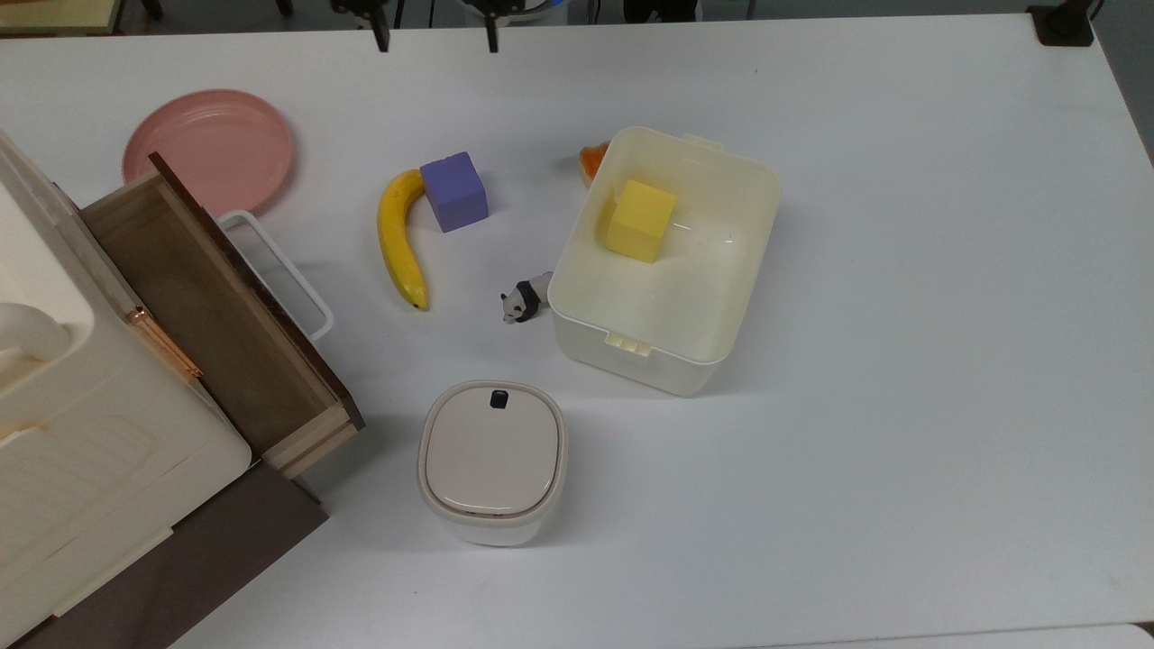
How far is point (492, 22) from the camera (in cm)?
65.2
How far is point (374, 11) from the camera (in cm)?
63.8
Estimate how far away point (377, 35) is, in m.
0.663
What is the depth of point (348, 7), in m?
0.636
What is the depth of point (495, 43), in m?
0.672
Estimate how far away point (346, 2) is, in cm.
63.0
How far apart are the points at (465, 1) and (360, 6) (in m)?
0.087
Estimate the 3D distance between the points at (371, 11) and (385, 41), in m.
0.040
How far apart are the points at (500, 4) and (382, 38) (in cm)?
10.7
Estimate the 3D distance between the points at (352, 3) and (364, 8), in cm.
1.2
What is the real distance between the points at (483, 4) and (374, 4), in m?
0.086
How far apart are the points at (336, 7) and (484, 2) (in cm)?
11.8
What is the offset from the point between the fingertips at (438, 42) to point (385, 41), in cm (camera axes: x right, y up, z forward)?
-4.3, -0.2, -0.8
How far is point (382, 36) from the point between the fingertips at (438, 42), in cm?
4.7
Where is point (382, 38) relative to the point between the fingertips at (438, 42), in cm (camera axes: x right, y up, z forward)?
-4.4, -0.2, -1.7
